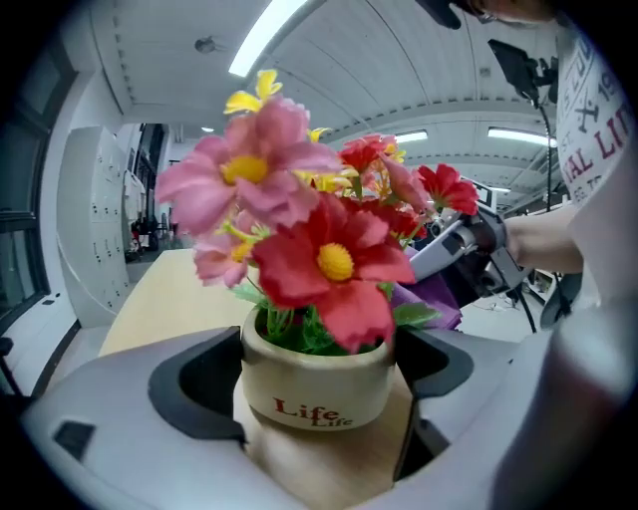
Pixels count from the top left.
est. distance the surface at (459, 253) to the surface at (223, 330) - 23cm
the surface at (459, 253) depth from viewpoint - 13cm
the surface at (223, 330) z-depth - 9cm
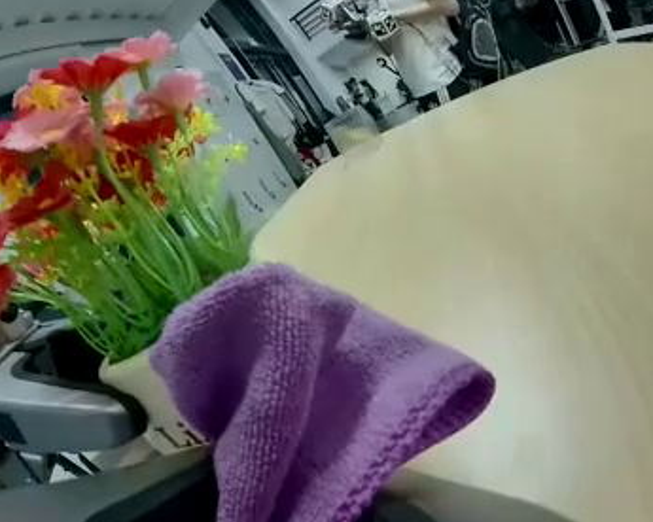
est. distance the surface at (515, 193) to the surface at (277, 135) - 347cm
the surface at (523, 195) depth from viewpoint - 25cm
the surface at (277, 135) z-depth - 333cm
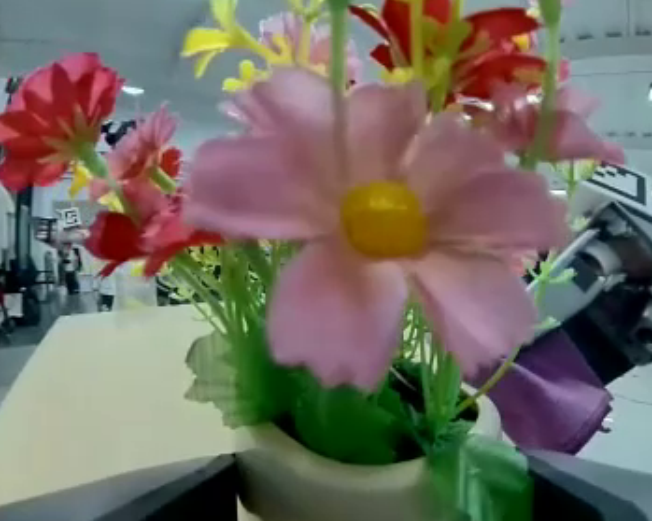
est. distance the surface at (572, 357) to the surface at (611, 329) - 6cm
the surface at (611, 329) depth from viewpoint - 13cm
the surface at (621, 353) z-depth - 13cm
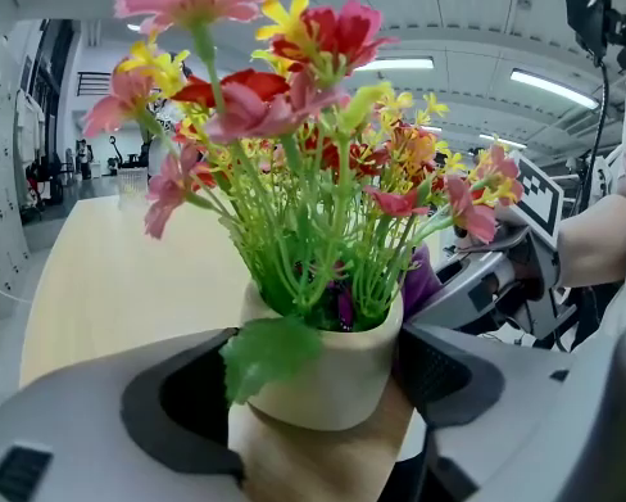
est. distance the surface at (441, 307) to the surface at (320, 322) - 10cm
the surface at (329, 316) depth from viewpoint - 10cm
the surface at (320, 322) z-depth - 10cm
